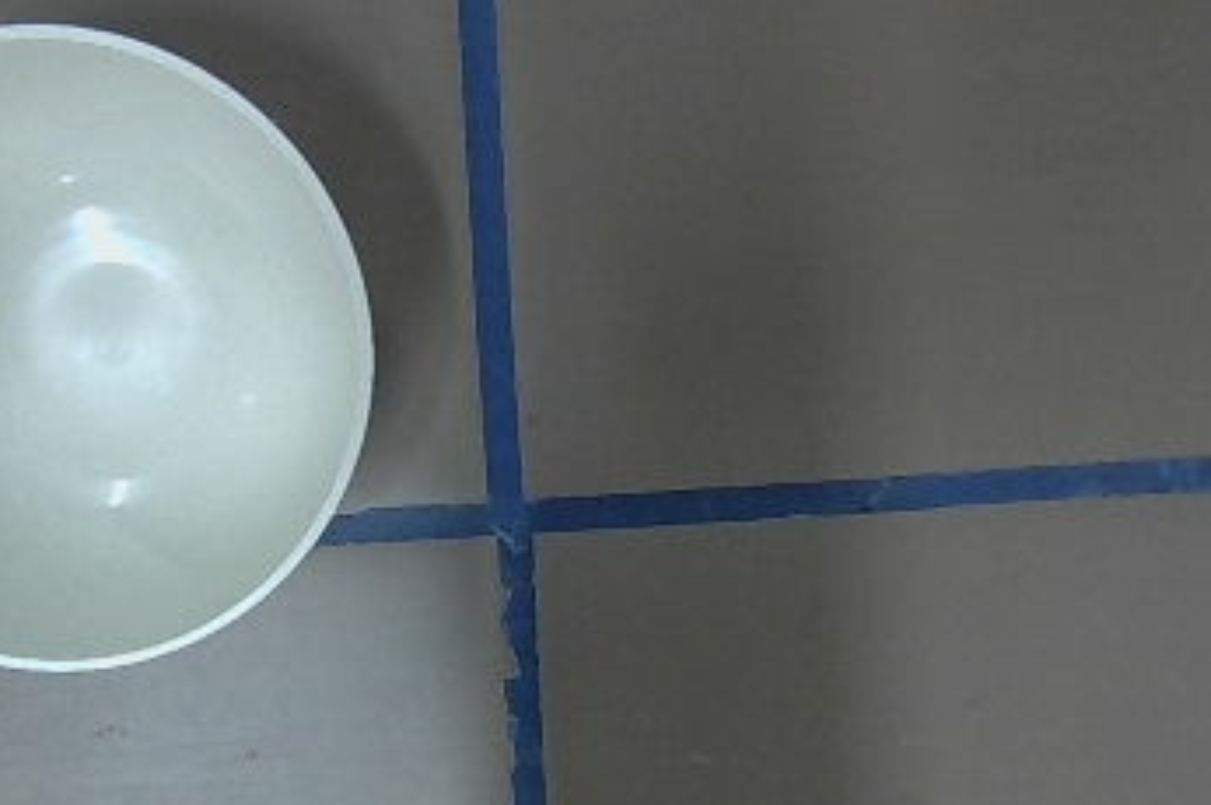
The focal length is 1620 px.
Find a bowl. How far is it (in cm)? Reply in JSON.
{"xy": [47, 313], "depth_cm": 44.6}
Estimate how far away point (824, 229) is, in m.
0.451
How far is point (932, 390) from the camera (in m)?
0.458
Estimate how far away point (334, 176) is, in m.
0.448
